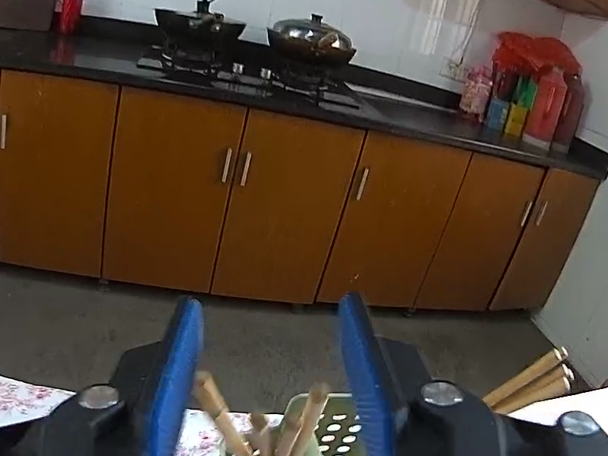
### Tell me the distance between the camera and the wooden chopstick @ (206, 393). Report lengths in centimetres. Leave out the unit.
16.7

### Estimate the physical length of the pot @ (312, 43) from the picture. Report lengths in centimetres. Leave out the unit.
30.1

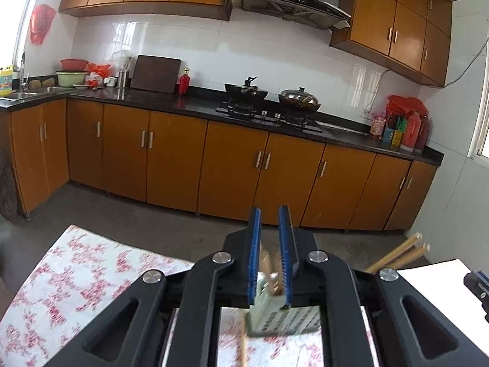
### Tell me the distance between the camera and the wooden chopstick @ (409, 243). Report lengths in centimetres. Leave out the unit.
21.2

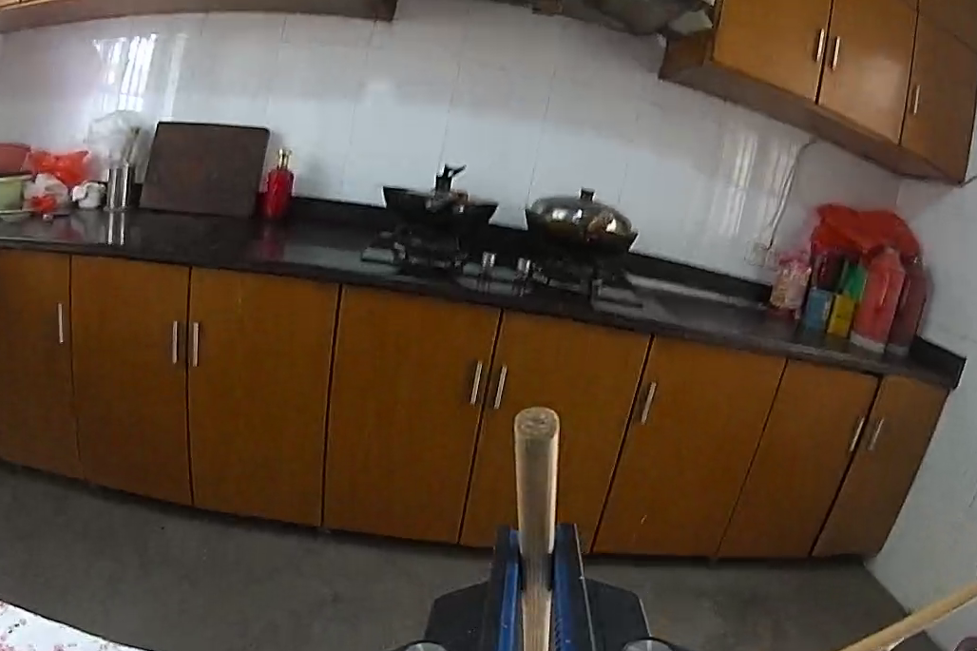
### Tell me the distance between the camera and the pot @ (588, 225). Report lengths in centimetres. Leave out the unit.
143.8

